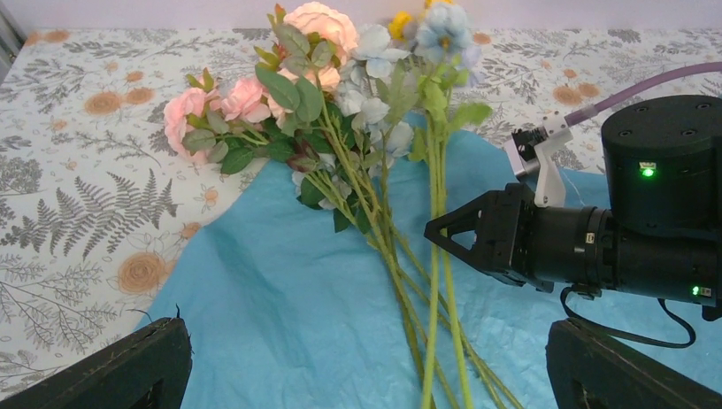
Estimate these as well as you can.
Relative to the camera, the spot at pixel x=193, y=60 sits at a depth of 0.510 m.
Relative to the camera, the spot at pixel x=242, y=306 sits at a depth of 0.318 m.
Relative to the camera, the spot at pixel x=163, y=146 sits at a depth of 0.429 m.
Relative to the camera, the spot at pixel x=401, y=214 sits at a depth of 0.403 m.
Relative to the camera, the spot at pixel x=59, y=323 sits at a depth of 0.319 m.
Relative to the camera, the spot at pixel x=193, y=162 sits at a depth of 0.420 m.
